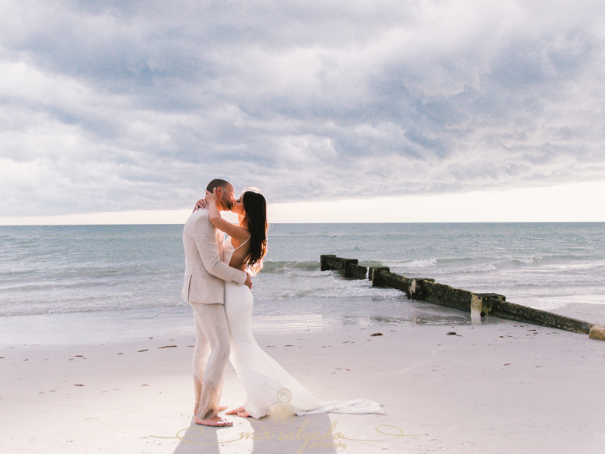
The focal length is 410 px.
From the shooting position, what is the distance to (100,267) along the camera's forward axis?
23.7 meters

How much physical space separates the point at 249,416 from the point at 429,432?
65.9 inches

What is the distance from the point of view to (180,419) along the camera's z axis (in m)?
4.01

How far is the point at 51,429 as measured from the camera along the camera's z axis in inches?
151

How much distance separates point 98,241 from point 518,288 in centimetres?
5112

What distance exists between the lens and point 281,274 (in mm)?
20508

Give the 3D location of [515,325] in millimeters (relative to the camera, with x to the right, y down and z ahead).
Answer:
(4213, 1959, 8332)

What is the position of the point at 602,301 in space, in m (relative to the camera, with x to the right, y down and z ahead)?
(8.25, 2.06, 11.66)

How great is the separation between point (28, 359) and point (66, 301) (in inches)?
283

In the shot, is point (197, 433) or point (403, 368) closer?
point (197, 433)

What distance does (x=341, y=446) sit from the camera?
339 cm

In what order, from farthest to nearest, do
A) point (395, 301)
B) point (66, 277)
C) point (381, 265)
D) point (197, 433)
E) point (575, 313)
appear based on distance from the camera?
point (381, 265)
point (66, 277)
point (395, 301)
point (575, 313)
point (197, 433)

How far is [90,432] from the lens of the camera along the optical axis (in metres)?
3.74

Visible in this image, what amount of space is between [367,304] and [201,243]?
8.81 meters

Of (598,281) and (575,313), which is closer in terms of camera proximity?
(575,313)

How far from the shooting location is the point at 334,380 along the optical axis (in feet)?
17.1

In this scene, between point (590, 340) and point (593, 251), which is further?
point (593, 251)

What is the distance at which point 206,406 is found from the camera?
3857 millimetres

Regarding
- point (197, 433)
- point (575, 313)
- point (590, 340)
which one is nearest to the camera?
point (197, 433)

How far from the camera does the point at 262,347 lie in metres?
7.07

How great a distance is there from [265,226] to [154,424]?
2.16 meters

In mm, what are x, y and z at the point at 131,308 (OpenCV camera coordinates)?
(-5045, 2398, 12018)

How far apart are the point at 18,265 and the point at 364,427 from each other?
89.2 ft
